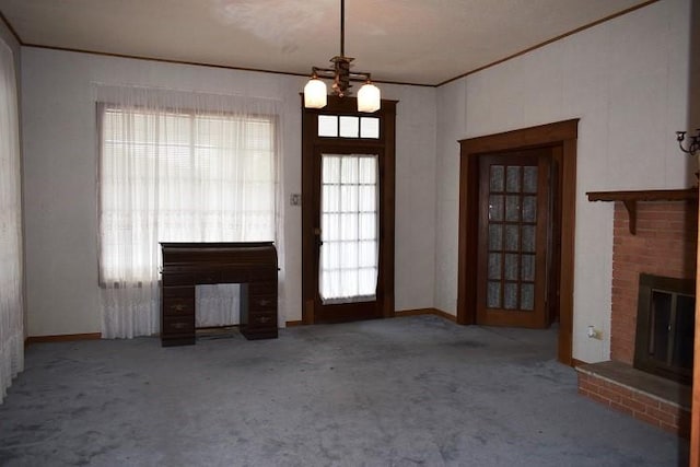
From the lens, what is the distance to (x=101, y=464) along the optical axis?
2.90 meters

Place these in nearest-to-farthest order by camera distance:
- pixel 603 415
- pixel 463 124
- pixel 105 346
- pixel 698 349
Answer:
pixel 698 349 → pixel 603 415 → pixel 105 346 → pixel 463 124

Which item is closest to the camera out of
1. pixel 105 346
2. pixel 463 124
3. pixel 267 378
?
pixel 267 378

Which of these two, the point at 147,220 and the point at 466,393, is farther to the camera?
the point at 147,220

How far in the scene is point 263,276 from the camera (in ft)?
17.9

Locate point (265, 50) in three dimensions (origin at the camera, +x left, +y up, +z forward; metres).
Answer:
(0.79, 1.71, 5.19)

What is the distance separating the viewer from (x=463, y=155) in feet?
20.4

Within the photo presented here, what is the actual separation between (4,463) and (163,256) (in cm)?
249

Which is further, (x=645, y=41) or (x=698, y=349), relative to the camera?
(x=645, y=41)

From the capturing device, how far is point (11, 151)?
420cm

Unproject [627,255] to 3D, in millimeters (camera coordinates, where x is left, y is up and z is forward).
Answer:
(-2053, -162, 4109)

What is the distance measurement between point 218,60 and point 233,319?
8.78 ft

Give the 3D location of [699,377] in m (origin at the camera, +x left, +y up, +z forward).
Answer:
(-0.76, -0.31, 1.20)

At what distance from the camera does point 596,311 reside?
4.44 m

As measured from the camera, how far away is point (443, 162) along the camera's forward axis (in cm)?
661

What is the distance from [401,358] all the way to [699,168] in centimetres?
271

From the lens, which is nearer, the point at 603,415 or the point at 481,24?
the point at 603,415

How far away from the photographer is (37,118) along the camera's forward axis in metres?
5.20

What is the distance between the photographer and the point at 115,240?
17.8 ft

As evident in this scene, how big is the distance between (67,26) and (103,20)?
436 mm

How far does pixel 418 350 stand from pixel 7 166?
12.1 feet

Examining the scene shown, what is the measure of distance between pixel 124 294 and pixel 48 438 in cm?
240

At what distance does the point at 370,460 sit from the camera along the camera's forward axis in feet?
9.71
